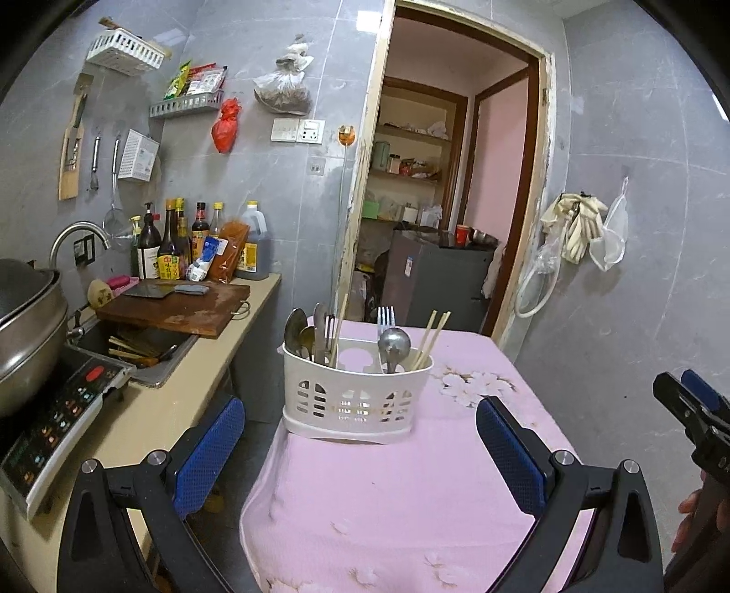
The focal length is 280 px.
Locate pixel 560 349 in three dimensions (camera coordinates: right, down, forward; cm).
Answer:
(77.4, 12.2, 88.5)

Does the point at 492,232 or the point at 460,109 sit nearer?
the point at 492,232

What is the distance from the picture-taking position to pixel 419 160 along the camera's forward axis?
2.016 meters

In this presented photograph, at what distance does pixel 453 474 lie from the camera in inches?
12.69

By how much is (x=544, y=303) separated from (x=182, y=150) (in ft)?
4.918

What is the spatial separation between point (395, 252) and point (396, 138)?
1.086m

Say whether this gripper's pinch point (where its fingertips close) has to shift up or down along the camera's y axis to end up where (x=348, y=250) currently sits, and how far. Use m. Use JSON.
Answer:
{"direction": "up", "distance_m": 0.269}

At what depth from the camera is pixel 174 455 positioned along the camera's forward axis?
0.065 m

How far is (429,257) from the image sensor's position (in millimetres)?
1336

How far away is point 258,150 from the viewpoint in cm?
76.3

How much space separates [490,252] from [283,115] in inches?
47.36

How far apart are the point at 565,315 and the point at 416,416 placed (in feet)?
2.777

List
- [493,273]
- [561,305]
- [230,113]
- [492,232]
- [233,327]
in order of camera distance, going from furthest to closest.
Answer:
1. [492,232]
2. [493,273]
3. [561,305]
4. [230,113]
5. [233,327]

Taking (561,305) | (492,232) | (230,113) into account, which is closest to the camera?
(230,113)

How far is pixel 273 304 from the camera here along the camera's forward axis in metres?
0.997

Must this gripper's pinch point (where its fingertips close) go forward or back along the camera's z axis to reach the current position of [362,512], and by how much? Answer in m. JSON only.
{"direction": "forward", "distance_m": 0.131}

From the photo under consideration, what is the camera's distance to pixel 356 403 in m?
0.330

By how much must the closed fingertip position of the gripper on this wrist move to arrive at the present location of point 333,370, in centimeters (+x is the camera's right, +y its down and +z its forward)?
(-3.0, 2.3, 17.7)

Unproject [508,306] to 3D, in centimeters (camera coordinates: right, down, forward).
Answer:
(63.7, -5.1, 109.8)

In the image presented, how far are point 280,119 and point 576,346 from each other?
1.288m

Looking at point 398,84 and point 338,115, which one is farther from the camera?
point 398,84

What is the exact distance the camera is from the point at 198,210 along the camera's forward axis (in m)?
0.781

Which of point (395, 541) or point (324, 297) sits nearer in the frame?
point (395, 541)

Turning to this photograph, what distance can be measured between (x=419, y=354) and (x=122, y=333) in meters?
0.668

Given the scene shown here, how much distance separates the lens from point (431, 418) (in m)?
0.427

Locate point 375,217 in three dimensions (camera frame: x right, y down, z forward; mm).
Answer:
(111, -751, 2002)

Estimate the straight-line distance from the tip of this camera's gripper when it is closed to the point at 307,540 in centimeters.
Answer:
21.8
